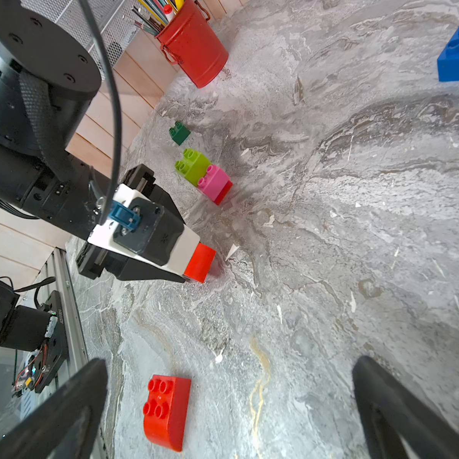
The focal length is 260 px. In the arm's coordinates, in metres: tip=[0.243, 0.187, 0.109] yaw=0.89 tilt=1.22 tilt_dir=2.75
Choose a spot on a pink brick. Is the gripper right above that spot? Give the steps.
Pink brick: pixel (214, 183)
Going straight down, the gripper lands at: (334, 398)
Offset right in the picture ≈ -0.080 m
Offset up in the picture ≈ 0.197 m
Picture right, in the arm's axes = (cos(yaw), sin(yaw)) = (cos(0.89), sin(0.89)) = (0.629, 0.777)
Picture up, in the arm's axes = (-sin(yaw), cos(yaw)) = (-0.777, 0.629)
Move = offset right × picture right + offset up × picture up = -0.080 × (0.629, 0.777) + 0.197 × (-0.777, 0.629) = (-0.203, 0.062) m
Target = tip + move = (0.243, 0.187) + (-0.203, 0.062) = (0.040, 0.249) m
Distance to move = √((-0.203)² + 0.062²) = 0.212 m
Lined up (within 0.02 m)? 0.212 ≥ 0.02, so no
